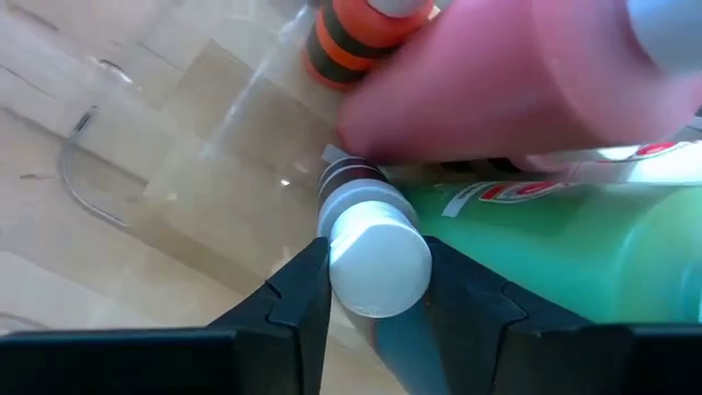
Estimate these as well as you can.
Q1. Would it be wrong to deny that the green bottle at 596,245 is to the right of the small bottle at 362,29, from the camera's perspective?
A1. Yes.

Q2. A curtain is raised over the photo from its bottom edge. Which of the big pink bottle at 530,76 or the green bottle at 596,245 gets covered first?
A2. The green bottle.

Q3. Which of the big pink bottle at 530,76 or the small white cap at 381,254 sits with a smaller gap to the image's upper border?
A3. The big pink bottle.

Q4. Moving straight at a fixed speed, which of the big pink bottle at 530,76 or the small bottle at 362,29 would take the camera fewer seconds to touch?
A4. The big pink bottle.

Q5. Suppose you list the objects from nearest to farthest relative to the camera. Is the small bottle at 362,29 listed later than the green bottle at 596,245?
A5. Yes.

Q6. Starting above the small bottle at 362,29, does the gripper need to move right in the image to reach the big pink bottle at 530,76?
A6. Yes.

